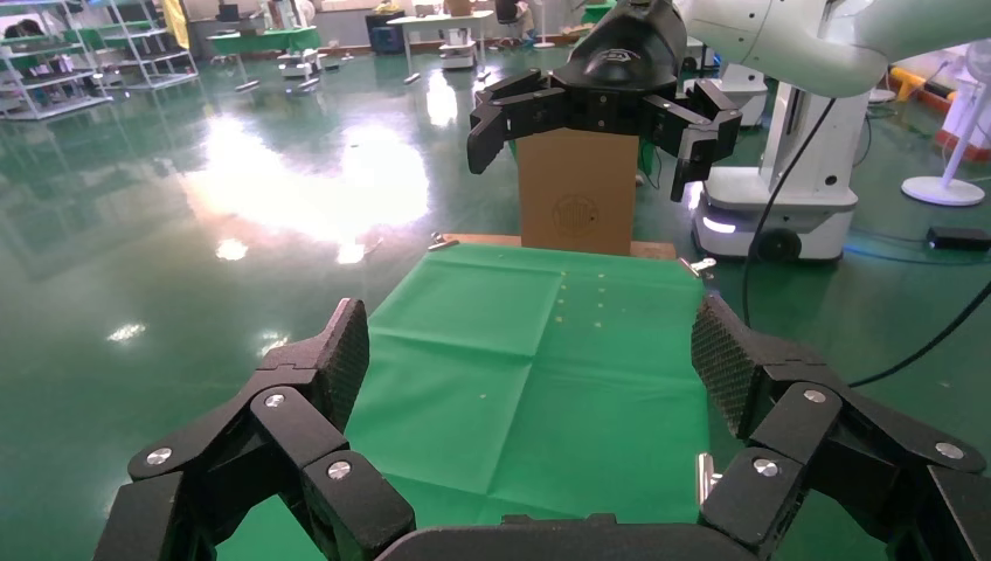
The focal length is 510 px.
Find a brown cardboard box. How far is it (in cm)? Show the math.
Pixel: (576, 163)
Endpoints: (519, 186), (634, 195)
Apparent size = √((634 − 519)² + (195 − 186)²) = 115 px
True size ≈ 33.7 cm
Depth = focal length × true size / apparent size = 510 × 33.7 / 115 = 149.5 cm
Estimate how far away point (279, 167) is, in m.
3.355
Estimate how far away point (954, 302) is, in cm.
185.7
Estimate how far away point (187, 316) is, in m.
2.068
